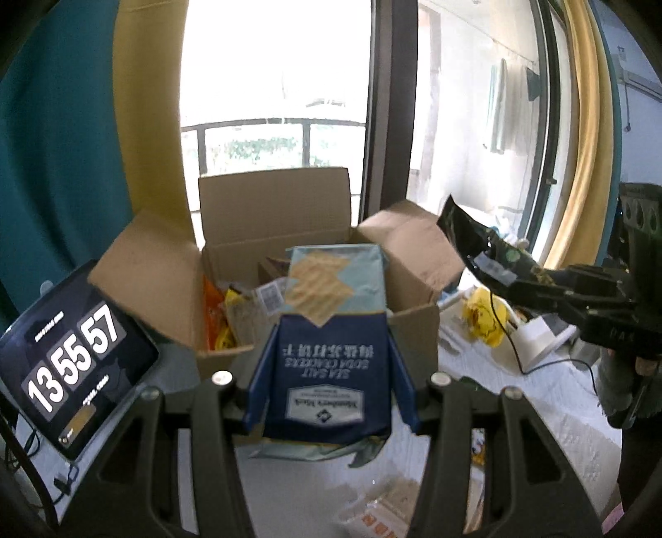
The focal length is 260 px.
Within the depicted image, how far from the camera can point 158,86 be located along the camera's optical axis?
186 millimetres

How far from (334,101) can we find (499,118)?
120.9 centimetres

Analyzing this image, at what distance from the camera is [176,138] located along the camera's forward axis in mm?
249

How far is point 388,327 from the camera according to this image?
112 millimetres

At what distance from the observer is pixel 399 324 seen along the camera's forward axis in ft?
0.82

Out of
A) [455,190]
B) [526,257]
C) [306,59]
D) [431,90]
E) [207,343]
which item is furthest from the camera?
[455,190]

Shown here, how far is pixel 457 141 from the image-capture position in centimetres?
178.0

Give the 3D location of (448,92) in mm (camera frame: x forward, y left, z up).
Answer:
(1561, -986, 1445)

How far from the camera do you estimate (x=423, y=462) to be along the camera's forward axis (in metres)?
0.21

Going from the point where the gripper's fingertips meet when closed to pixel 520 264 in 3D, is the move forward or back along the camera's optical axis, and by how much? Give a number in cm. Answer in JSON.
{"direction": "forward", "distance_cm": 2.3}

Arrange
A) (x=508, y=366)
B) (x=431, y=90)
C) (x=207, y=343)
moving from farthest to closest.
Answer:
(x=431, y=90) > (x=508, y=366) > (x=207, y=343)

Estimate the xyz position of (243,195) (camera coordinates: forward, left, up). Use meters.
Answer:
(0.380, 0.137, 0.116)

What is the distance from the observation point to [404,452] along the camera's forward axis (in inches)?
9.00

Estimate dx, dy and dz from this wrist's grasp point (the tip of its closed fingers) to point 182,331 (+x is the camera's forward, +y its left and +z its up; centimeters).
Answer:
(6.9, 13.4, -2.4)

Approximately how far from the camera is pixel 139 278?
196 mm

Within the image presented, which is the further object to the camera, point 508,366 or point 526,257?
point 508,366

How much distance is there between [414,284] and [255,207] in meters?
0.27

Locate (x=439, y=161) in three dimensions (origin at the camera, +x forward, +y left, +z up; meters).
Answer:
(1.972, -0.981, 0.944)

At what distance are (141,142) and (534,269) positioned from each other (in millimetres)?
418

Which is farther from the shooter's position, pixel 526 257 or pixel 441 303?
pixel 441 303

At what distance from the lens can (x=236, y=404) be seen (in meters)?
0.07

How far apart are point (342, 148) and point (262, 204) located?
1.71m

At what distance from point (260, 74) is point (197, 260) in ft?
5.53

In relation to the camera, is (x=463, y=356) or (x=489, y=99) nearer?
(x=463, y=356)

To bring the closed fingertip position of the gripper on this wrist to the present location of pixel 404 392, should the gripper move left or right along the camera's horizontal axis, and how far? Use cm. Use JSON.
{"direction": "right", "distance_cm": 2.7}

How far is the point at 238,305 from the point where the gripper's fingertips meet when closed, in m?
0.20

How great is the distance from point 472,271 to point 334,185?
314 millimetres
